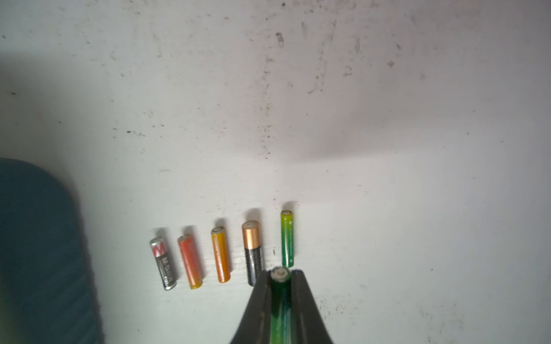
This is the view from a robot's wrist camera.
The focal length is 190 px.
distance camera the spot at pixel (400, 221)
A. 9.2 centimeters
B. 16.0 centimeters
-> B
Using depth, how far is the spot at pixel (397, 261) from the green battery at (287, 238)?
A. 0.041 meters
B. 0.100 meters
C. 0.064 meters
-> B
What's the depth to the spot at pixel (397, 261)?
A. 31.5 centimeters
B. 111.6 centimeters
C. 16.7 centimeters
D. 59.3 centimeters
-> C
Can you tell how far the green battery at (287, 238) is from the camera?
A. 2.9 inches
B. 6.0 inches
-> B
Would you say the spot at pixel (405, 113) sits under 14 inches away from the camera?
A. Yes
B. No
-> A
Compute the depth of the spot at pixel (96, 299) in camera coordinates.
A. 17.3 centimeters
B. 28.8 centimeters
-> A
